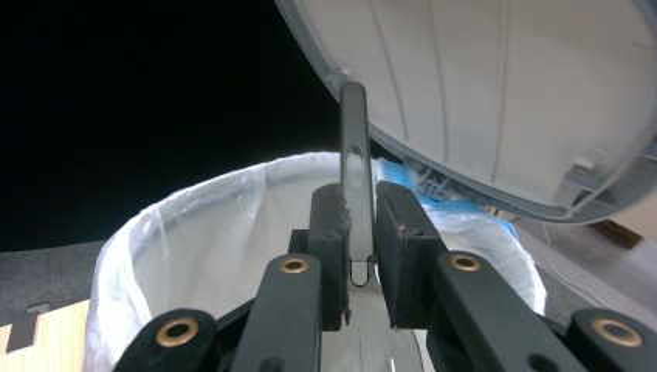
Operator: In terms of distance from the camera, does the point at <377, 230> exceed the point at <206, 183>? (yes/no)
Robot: no
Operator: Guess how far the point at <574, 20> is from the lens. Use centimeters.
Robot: 10.4 centimeters
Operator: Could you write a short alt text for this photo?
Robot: A black robotic gripper holds a slender dark object over a lined bin with its lid raised.
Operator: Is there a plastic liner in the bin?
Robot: Yes, a whitish translucent one
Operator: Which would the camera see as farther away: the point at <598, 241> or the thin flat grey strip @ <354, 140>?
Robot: the point at <598, 241>
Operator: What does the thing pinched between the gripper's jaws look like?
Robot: A slim, dark grey elongated object
